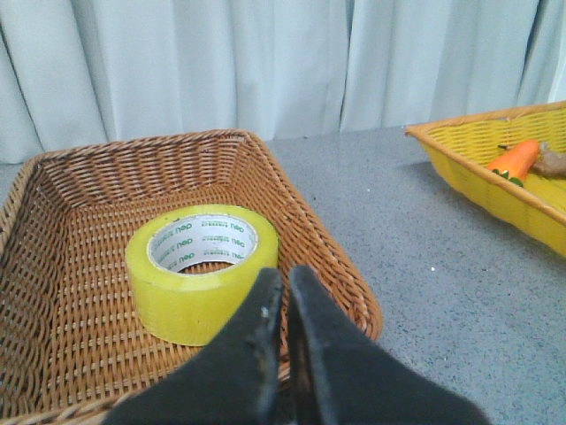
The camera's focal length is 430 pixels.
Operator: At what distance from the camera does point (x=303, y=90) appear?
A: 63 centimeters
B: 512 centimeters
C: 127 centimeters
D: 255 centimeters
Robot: A
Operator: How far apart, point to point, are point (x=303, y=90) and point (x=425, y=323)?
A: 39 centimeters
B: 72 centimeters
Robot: A
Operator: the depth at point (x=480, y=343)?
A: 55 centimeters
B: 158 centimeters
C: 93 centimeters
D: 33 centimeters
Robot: D
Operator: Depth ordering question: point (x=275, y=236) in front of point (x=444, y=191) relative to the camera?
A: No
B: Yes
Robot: B
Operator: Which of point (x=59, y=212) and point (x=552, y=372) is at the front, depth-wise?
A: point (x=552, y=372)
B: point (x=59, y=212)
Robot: A
